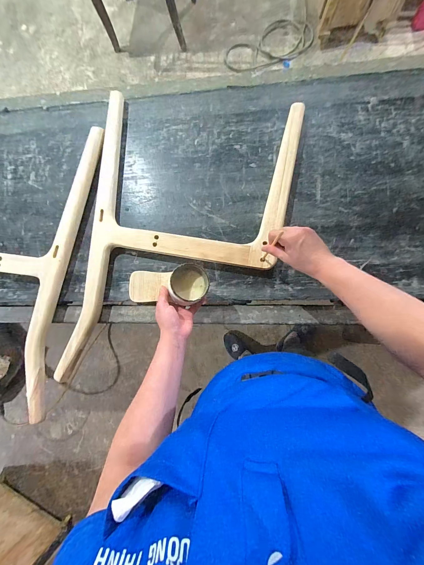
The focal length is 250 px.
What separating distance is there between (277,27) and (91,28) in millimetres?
1149

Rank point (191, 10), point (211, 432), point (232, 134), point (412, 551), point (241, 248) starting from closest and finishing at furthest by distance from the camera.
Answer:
point (412, 551) → point (211, 432) → point (241, 248) → point (232, 134) → point (191, 10)

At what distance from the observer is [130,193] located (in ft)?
2.222

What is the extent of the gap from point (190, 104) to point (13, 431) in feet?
5.911

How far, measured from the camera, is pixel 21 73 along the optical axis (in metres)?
1.619

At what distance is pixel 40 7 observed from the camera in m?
1.578

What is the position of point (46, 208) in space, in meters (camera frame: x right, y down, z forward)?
(-0.472, -0.210, 0.699)

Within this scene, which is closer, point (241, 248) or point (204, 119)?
point (241, 248)

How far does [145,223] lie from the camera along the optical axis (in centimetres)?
65.9

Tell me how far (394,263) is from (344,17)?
1.435 metres

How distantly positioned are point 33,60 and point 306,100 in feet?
6.466

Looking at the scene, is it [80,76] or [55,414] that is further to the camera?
[80,76]

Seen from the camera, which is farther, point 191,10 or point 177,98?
point 191,10

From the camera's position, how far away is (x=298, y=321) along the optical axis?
60.2cm

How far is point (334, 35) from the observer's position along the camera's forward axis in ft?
4.288

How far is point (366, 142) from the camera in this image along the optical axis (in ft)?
1.999

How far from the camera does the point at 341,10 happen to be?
1.184 m

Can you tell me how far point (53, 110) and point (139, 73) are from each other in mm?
1135

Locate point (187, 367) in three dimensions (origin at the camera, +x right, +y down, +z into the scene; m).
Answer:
(-0.129, 0.445, 1.287)

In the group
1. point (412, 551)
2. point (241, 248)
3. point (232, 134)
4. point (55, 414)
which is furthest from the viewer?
point (55, 414)

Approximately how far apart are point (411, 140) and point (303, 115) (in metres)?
0.269

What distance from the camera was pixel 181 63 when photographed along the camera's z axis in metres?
1.468

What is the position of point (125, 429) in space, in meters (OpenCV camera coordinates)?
(-0.130, 0.221, 0.370)
